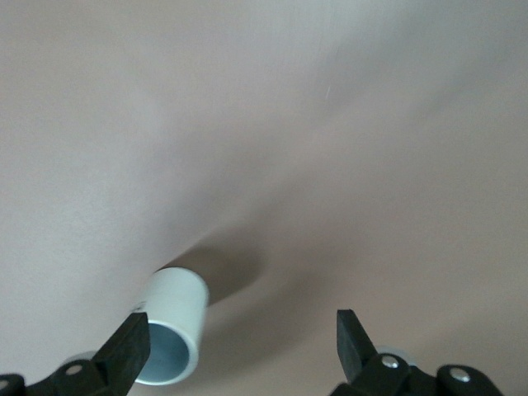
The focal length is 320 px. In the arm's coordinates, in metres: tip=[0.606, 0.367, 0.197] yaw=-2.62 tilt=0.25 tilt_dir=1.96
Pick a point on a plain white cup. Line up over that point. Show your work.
Plain white cup: pixel (175, 333)
Where the gripper would land: (259, 189)
Error right in the image ≈ -0.076 m
Error up in the image ≈ -0.108 m
Image right, in the arm's axes = (cos(yaw), sin(yaw)) = (cos(-2.62), sin(-2.62)) = (-0.867, -0.498)
Image up, in the arm's axes = (-sin(yaw), cos(yaw)) = (0.498, -0.867)
Move = error right · image right + error up · image up = -0.076 · (-0.867, -0.498) + (-0.108) · (0.498, -0.867) = (0.012, 0.131) m
Target = tip + move = (0.606, 0.367) + (0.012, 0.131) = (0.618, 0.498) m
Length of the move = √(0.012² + 0.131²) = 0.132 m
Lined up to begin with (within 0.02 m)? 0.132 ≥ 0.02, so no
